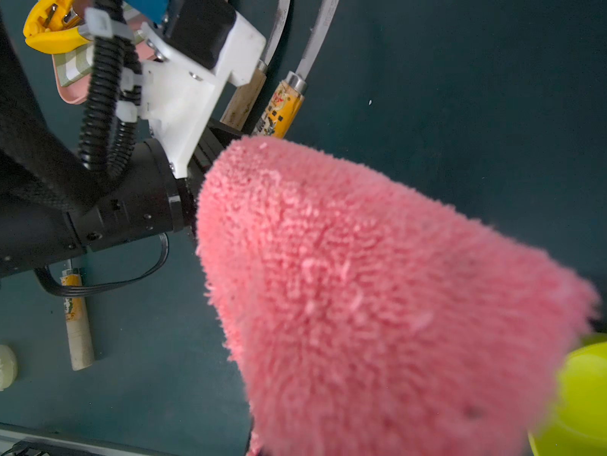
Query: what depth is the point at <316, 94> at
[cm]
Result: Depth: 27.2 cm.
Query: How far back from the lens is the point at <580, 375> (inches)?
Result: Estimated at 7.3 in.
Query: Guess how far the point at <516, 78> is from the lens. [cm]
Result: 20.6 cm from the camera.
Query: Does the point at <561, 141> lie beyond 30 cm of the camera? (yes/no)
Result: No.
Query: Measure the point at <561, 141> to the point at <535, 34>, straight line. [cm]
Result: They're about 8.8 cm apart.
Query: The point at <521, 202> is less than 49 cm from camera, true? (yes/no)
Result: Yes.
